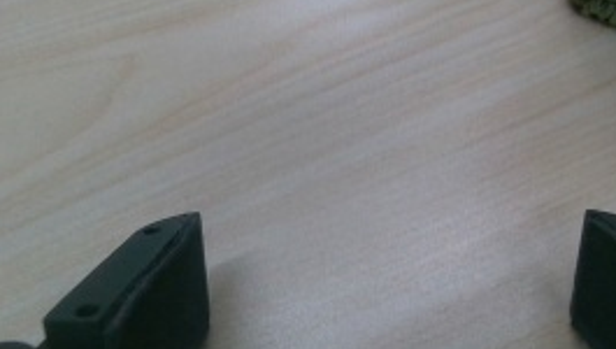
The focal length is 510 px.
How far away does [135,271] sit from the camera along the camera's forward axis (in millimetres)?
74

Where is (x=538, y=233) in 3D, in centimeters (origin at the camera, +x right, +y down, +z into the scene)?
(5.4, 1.4, 11.4)

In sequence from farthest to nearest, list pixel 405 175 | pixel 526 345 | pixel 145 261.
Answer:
pixel 405 175, pixel 526 345, pixel 145 261

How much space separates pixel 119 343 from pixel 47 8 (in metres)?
0.131

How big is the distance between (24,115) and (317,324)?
97 mm

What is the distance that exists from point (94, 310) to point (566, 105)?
12.1 centimetres

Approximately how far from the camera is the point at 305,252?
0.381 feet

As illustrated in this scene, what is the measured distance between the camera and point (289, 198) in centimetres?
12.3

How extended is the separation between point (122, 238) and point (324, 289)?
0.049m

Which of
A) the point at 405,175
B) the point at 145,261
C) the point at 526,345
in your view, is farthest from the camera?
the point at 405,175

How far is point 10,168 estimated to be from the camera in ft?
0.435

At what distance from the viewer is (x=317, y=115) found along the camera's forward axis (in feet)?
0.442

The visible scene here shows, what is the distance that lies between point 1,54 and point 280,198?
0.309 feet

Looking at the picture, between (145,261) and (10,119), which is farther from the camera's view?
(10,119)

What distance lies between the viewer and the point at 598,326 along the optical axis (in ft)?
0.259

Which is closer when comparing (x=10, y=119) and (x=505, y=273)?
(x=505, y=273)

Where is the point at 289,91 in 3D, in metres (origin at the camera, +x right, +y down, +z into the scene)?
(-0.005, -0.022, 0.139)

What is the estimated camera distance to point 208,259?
0.384 feet

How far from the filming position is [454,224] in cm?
11.7

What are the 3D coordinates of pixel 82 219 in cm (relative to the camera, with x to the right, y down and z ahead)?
(-5.4, 1.1, 12.4)

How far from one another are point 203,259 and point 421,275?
4.9 cm

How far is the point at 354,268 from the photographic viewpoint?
0.113m

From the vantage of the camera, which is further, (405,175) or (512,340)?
(405,175)
